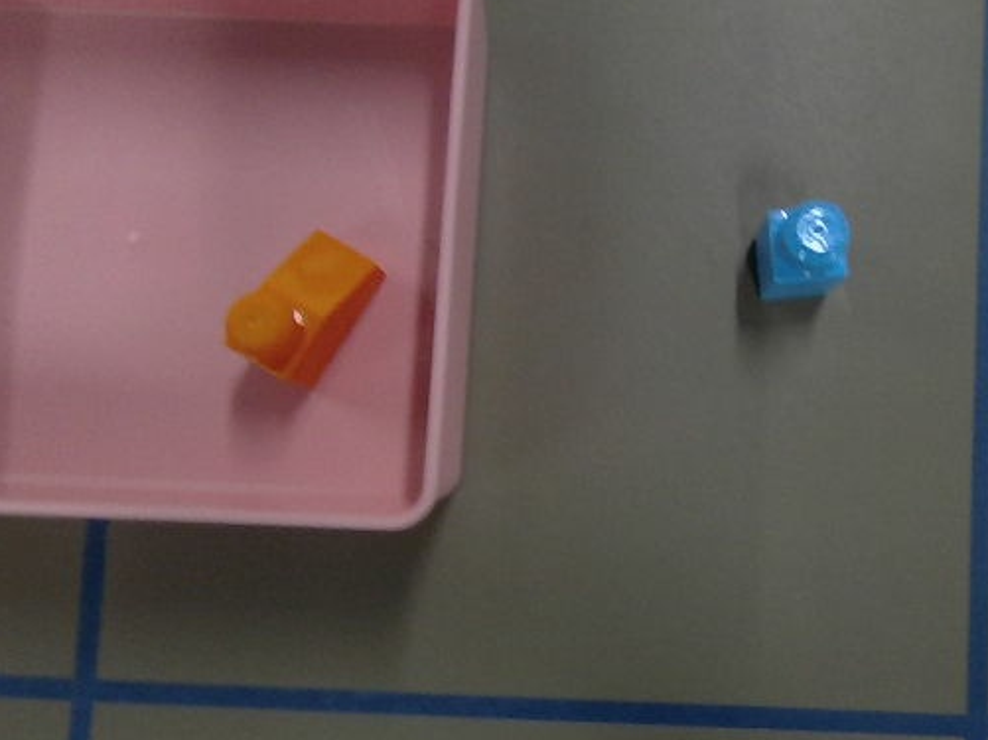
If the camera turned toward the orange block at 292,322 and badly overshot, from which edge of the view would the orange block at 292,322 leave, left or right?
Right.
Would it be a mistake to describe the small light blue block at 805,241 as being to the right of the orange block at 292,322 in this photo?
No.
